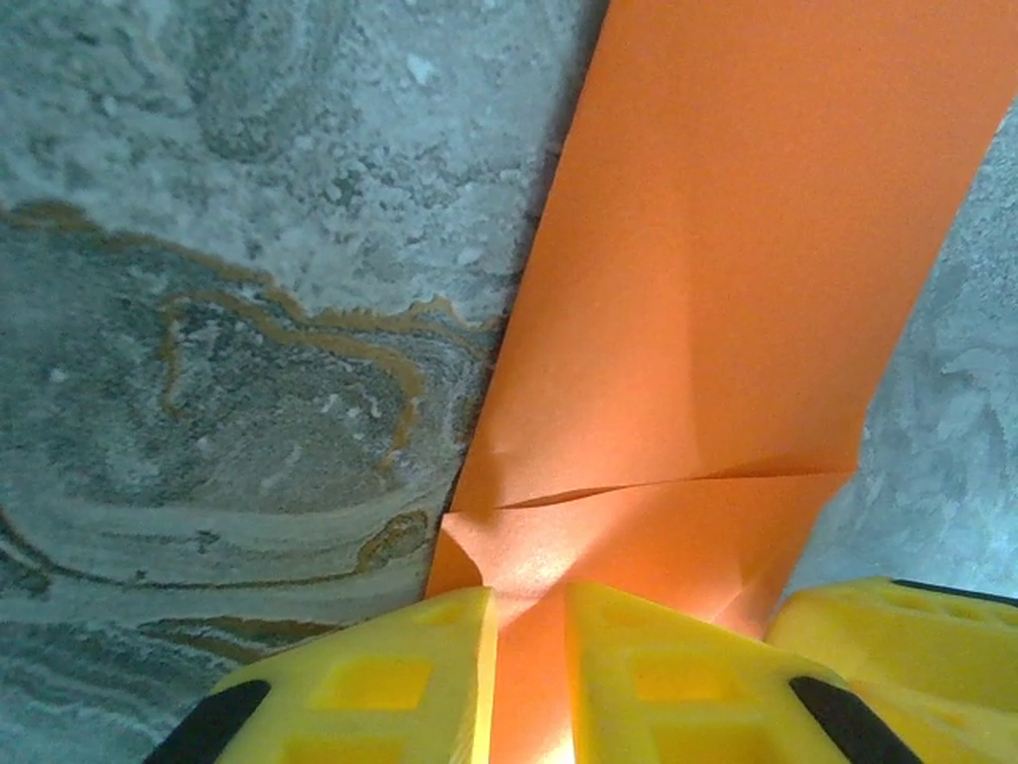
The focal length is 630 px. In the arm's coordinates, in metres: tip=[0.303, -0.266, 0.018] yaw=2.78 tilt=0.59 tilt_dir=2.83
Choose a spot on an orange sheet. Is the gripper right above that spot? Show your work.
Orange sheet: at (769, 166)
Spot straight below the gripper: (515, 607)
Gap right in the picture ≈ 0.042 m
Gap up in the picture ≈ 0.062 m
Picture right, in the arm's axes = (cos(yaw), sin(yaw)) = (cos(2.78), sin(2.78)) = (-0.935, 0.354)
Picture up, in the arm's axes = (-sin(yaw), cos(yaw)) = (-0.354, -0.935)
Move = gap right * picture right + gap up * picture up = 0.042 * (-0.935, 0.354) + 0.062 * (-0.354, -0.935) = (-0.061, -0.043) m
Goal = tip + move = (0.303, -0.266) + (-0.061, -0.043) = (0.242, -0.309) m
Length of the move = sqrt((-0.061)^2 + (-0.043)^2) = 0.075 m
Lined up (within 0.02 m)? 0.075 >= 0.02, so no
